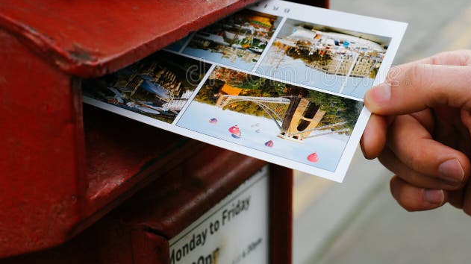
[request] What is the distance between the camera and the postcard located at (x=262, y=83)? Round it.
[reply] 0.41 m or so.
